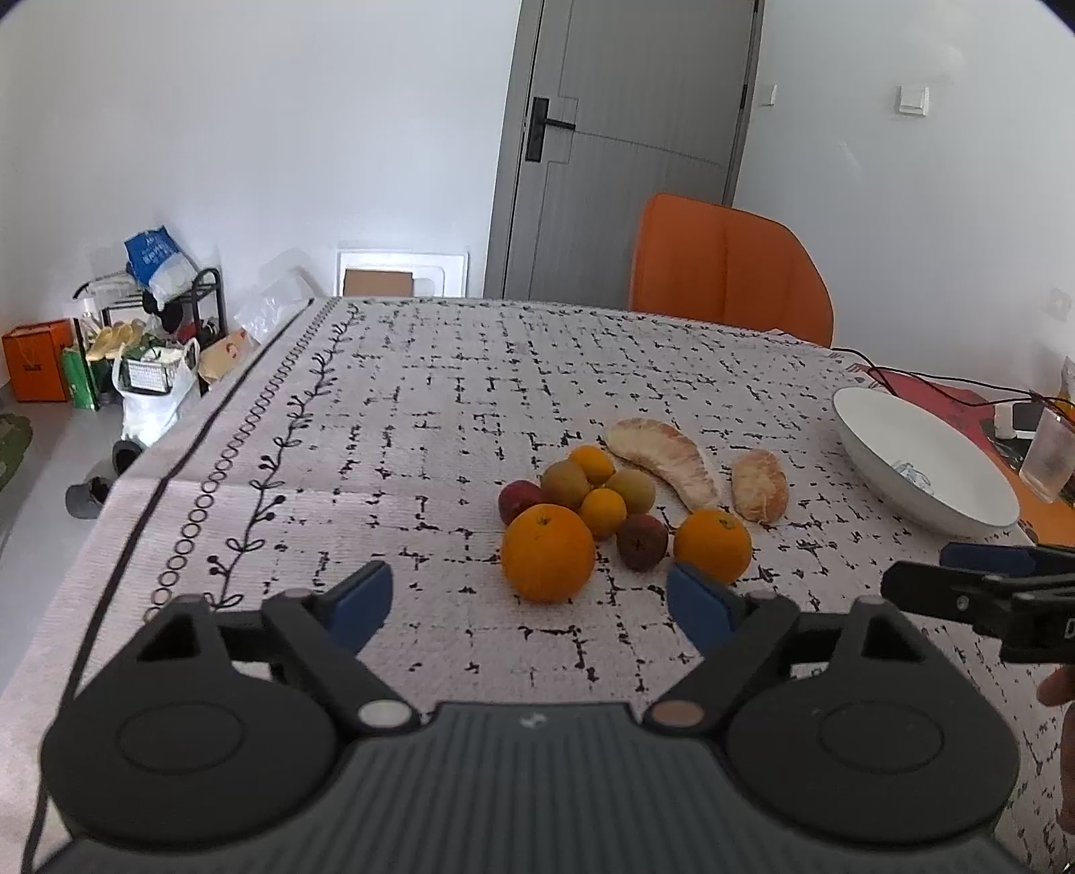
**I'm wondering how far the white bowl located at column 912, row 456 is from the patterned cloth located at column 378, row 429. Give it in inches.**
18.3 inches

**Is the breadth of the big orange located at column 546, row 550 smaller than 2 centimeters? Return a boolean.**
false

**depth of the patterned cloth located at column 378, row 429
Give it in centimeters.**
30.3 centimeters

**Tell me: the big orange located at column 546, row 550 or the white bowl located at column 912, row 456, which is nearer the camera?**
the big orange

